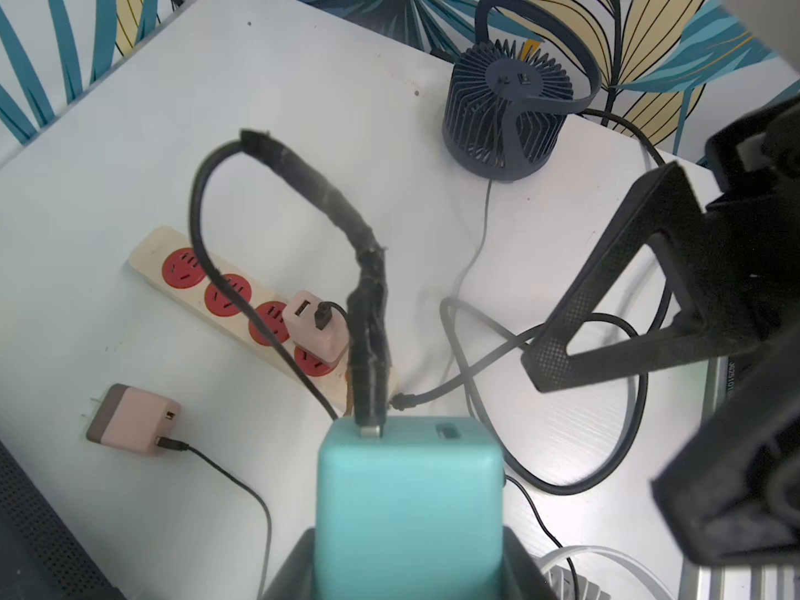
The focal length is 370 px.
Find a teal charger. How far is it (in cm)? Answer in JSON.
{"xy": [408, 522], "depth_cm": 7.6}
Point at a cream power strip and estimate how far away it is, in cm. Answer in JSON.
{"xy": [164, 259], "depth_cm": 31.7}
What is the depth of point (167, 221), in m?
0.365
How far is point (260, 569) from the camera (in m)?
0.266
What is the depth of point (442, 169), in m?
0.416
